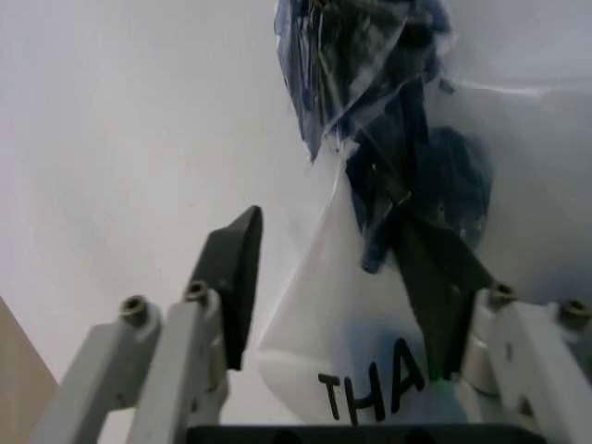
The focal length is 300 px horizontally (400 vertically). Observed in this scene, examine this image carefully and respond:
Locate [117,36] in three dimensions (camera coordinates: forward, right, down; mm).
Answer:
(191, -113, -91)

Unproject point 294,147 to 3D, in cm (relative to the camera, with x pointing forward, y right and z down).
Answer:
(14.8, 0.1, -2.9)

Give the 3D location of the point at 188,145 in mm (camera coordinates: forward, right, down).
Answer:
(189, -66, -38)

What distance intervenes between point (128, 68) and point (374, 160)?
175mm

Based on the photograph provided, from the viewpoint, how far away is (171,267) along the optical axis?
0.25 metres

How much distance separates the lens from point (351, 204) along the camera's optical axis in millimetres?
132

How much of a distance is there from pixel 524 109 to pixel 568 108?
11 millimetres

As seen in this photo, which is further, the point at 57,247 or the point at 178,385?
the point at 57,247

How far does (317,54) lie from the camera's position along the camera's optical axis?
10.0 centimetres

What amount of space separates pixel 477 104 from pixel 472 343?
59 millimetres

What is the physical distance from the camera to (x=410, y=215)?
0.11m

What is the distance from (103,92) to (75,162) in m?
0.09

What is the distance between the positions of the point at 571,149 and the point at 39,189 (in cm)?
46.6

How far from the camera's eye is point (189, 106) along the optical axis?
0.18 meters

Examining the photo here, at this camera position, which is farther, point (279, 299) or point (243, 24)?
point (279, 299)

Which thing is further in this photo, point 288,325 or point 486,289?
point 288,325

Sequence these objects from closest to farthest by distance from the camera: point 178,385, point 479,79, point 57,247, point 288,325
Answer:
point 178,385, point 479,79, point 288,325, point 57,247

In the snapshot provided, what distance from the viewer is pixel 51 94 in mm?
262

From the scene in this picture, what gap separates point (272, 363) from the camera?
205mm

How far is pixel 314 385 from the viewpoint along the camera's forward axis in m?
0.18

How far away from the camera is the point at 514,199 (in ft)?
0.32

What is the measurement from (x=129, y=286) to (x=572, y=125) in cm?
33.9

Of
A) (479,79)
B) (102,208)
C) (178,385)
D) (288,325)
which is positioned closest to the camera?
(178,385)
